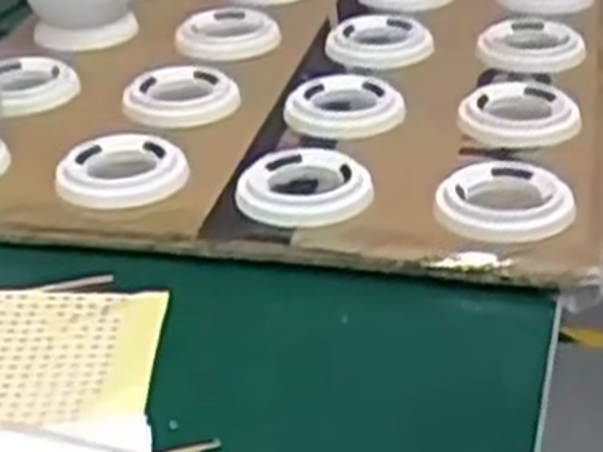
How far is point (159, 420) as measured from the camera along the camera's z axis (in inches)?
20.06

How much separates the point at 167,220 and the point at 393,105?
0.587 ft

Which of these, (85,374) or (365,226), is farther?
(365,226)

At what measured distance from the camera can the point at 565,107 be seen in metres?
0.741

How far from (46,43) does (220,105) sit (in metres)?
0.195

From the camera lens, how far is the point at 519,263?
605 mm

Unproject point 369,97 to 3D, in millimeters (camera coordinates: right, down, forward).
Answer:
(43, -81, 774)

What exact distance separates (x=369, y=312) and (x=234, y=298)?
0.225 ft

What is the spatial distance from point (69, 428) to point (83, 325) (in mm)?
90

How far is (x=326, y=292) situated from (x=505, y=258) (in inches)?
3.58

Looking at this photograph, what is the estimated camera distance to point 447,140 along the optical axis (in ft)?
2.466

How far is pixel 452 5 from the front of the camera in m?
0.955

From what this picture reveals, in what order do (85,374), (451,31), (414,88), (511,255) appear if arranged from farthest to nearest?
(451,31) → (414,88) → (511,255) → (85,374)

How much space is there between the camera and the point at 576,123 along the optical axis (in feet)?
2.375

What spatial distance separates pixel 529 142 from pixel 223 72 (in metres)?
0.228

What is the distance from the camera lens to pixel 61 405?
1.726 ft

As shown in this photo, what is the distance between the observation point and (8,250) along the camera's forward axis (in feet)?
2.159

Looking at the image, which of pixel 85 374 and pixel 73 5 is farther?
pixel 73 5

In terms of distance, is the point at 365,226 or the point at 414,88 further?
the point at 414,88

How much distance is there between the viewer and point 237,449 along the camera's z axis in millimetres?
498

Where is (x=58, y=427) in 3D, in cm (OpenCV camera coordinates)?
(-10.2, 8.4, 50.8)

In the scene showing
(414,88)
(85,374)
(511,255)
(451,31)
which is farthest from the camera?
(451,31)

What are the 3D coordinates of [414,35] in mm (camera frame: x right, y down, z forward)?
(81, -136, 877)
